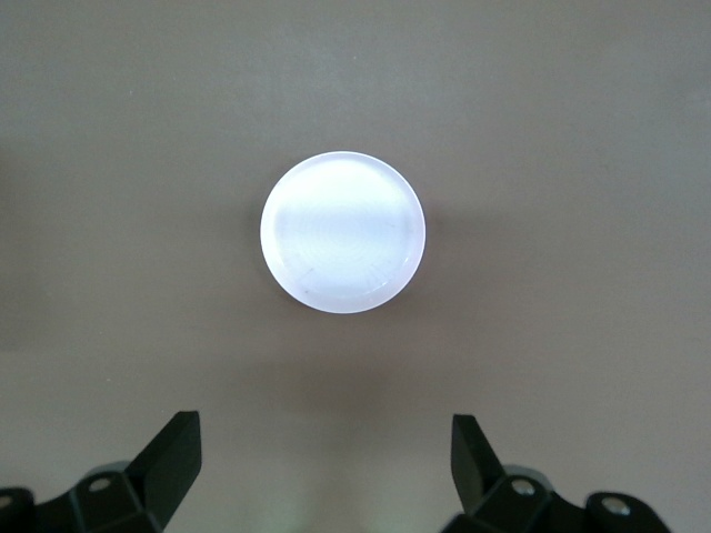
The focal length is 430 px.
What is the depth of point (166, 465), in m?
0.123
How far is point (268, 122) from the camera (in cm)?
46.5
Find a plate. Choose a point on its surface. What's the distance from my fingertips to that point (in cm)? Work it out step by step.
Where the fingertips would meet: pixel (329, 424), depth ≈ 16.4 cm
Plate: pixel (341, 217), depth ≈ 48.8 cm
Forward = object depth - fingertip depth = 48.8 - 16.4 = 32.4 cm
Right of the fingertips ≈ -0.8 cm
Down from the fingertips ≈ -11.8 cm
Straight-line distance = sqrt(forward^2 + right^2 + down^2) = sqrt(32.4^2 + (-0.8)^2 + (-11.8)^2) = 34.5 cm
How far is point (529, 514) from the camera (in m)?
0.095
